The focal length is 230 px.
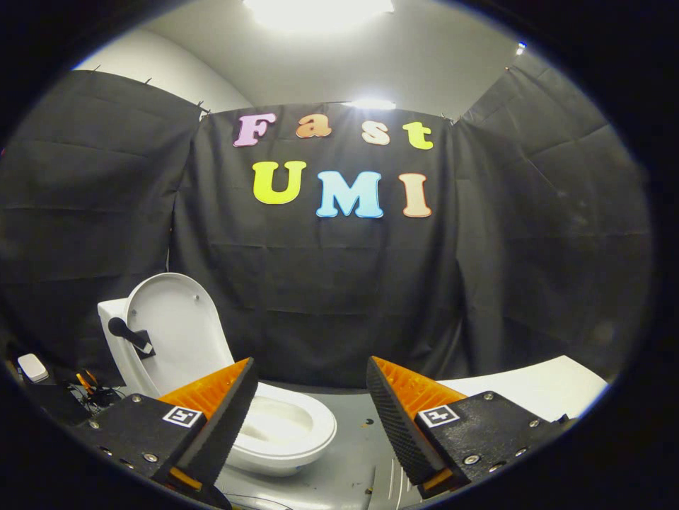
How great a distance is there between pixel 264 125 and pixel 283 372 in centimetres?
181.4

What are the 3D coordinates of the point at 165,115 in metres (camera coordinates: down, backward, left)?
(-1.101, -0.876, 1.126)

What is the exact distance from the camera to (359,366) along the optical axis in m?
1.17

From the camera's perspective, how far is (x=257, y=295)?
3.910 feet

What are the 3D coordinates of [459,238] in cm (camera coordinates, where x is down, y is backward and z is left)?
(-10.0, -107.1, -62.9)

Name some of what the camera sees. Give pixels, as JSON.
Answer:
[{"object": "small black handle", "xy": [132, 338]}, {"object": "white toilet", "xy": [283, 433]}]

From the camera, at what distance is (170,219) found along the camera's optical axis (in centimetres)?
112.4

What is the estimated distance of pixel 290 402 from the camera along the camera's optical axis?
52.0cm

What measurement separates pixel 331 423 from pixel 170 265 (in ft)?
4.39

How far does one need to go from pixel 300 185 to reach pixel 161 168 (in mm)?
929

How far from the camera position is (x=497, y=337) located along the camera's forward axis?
730mm

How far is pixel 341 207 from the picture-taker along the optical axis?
1195mm

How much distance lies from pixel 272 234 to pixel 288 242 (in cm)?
10.7

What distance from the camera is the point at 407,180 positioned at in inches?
46.36

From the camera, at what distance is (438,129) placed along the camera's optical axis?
3.919 feet
